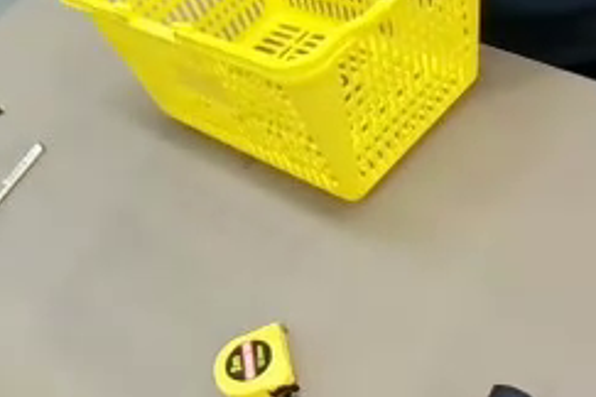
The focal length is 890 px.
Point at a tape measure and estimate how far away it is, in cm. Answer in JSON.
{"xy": [253, 373], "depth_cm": 66.1}
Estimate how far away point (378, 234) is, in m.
0.737
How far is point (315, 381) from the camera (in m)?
0.664
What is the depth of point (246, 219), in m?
0.801
